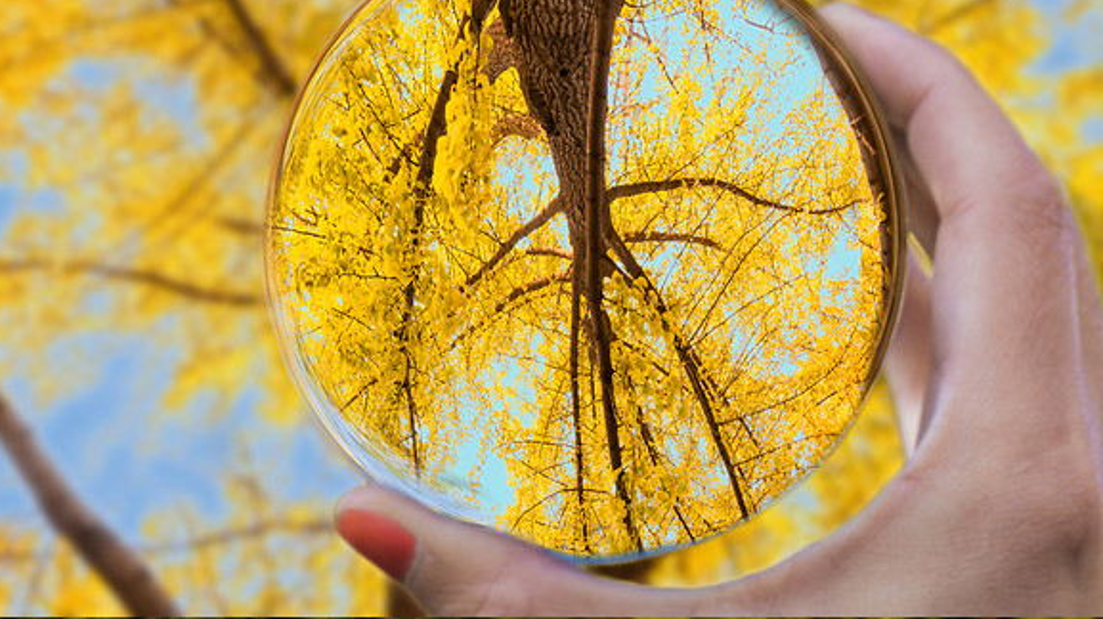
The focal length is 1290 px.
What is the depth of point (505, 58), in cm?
15.8
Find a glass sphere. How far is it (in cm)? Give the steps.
Position in the image: (587, 235)
Edge pixels: (335, 41), (840, 436)
Span in pixels = sqrt((840 - 335)**2 + (436 - 41)**2) = 641 px
Physical span ~ 8.0 cm
Distance from the camera = focal length * physical span / span in pixels = 1290 * 8.0 / 641 = 16.1 cm
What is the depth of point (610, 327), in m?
0.16
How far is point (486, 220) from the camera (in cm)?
15.6
